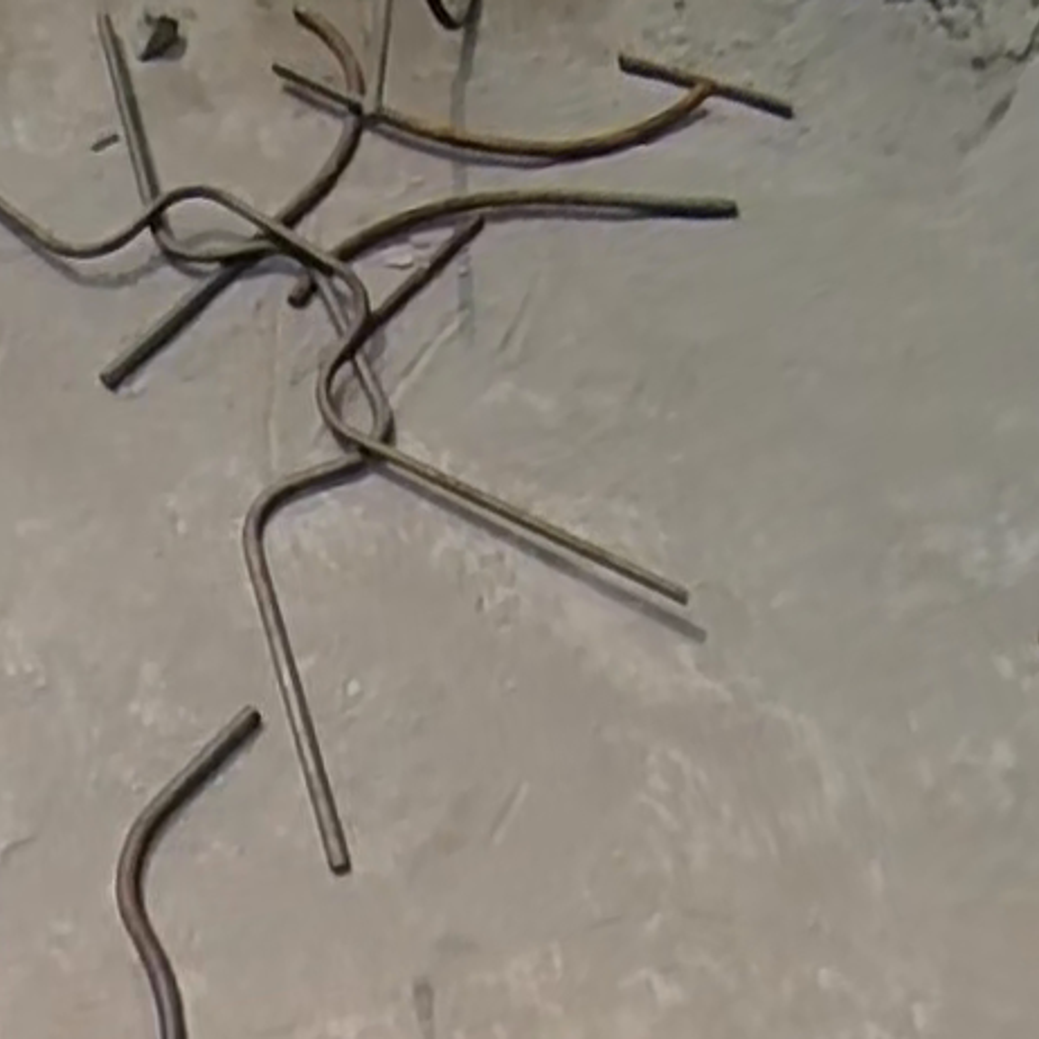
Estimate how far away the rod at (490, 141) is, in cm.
70.5
